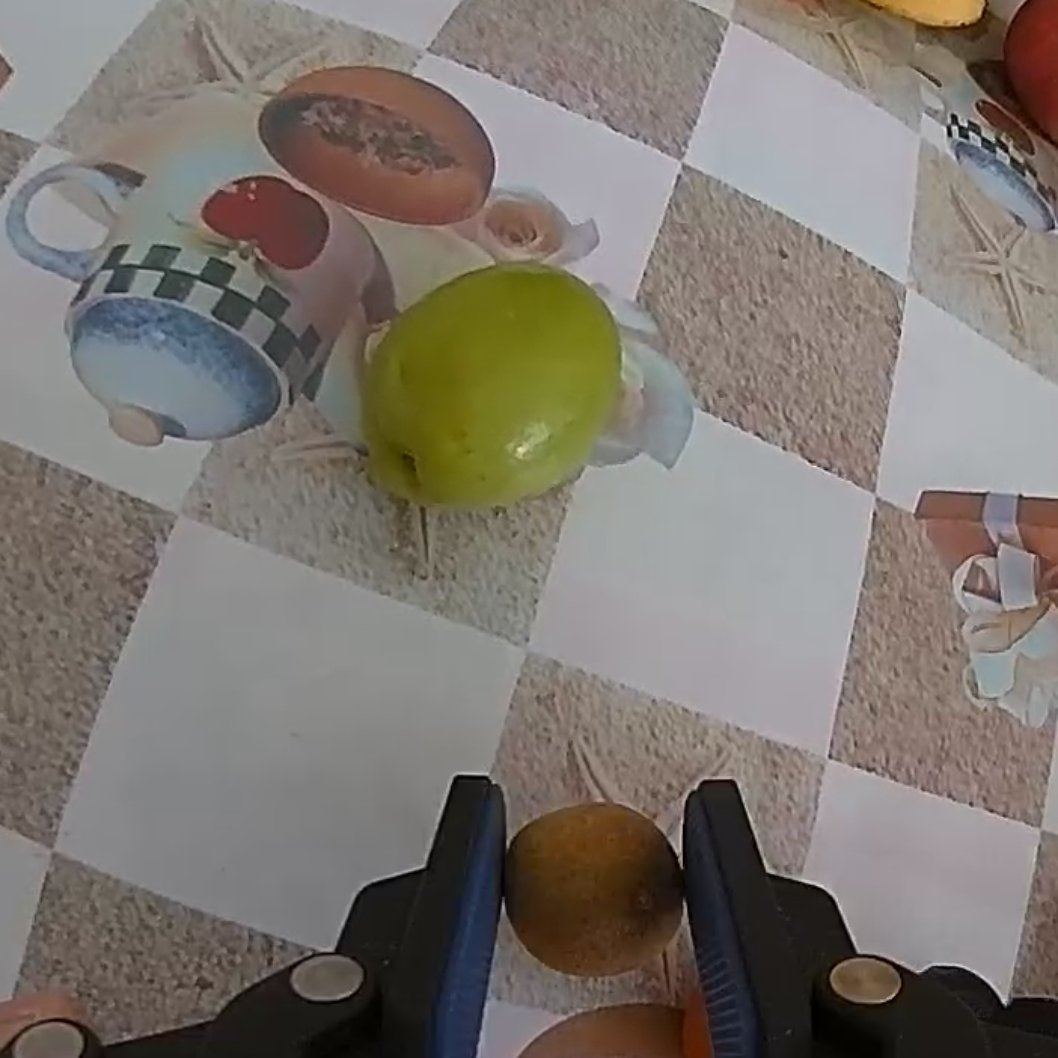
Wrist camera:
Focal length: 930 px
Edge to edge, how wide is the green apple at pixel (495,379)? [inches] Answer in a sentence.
The estimated width of the green apple at pixel (495,379) is 1.7 in.
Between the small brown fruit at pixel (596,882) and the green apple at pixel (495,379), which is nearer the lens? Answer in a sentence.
Depth-wise, of the green apple at pixel (495,379) and the small brown fruit at pixel (596,882), the nearer is the small brown fruit.
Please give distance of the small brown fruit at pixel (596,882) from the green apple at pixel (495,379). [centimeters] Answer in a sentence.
From the small brown fruit at pixel (596,882) to the green apple at pixel (495,379) it is 7.5 cm.
